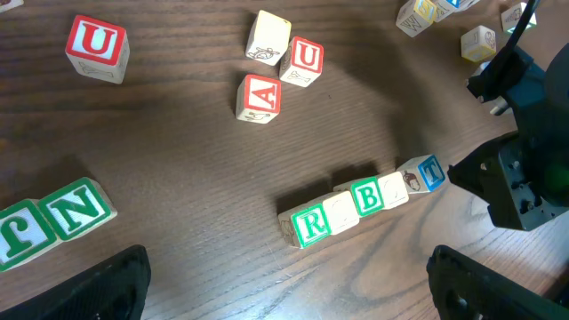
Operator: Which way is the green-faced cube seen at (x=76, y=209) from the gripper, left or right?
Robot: Left
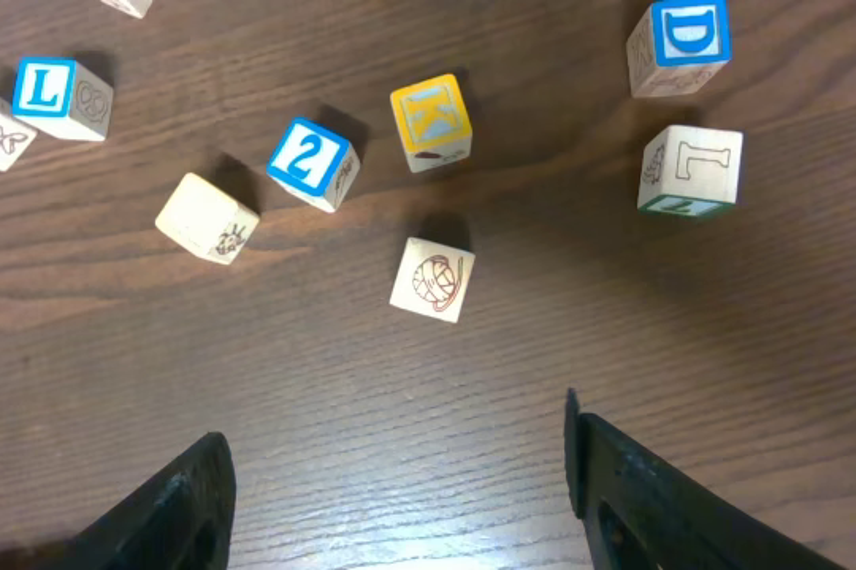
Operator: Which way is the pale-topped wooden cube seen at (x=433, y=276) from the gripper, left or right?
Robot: Right
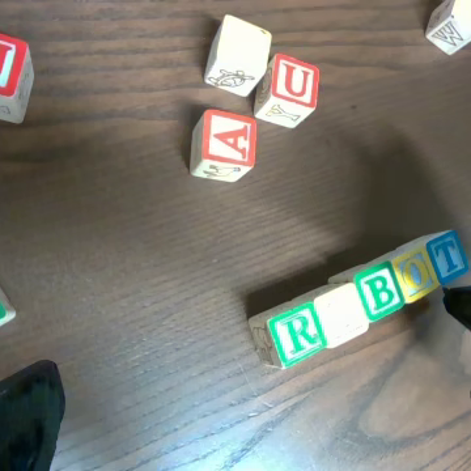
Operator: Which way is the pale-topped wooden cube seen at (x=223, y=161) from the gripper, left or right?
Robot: Left
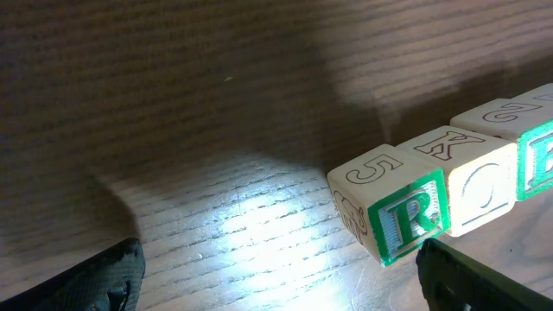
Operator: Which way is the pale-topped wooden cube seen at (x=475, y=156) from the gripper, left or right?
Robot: Right
